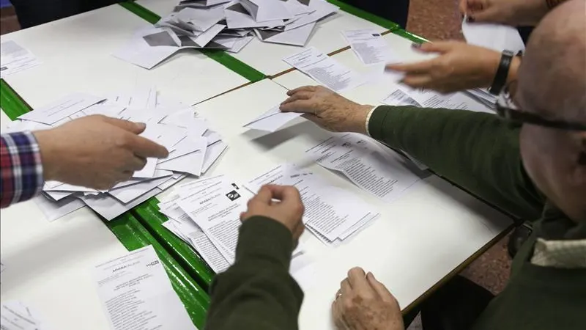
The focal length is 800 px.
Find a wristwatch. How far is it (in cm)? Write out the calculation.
Pixel: (502, 72)
Opposite edges: (494, 94), (509, 50)
Span in the image = √((509 - 494)² + (94 - 50)²) = 46 px
Real span ≈ 7.0 cm
Distance = focal length × real span / span in the image = 800 × 7.0 / 46 = 121.7 cm
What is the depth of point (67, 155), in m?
1.036
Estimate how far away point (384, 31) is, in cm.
168.3
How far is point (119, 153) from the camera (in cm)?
108.5
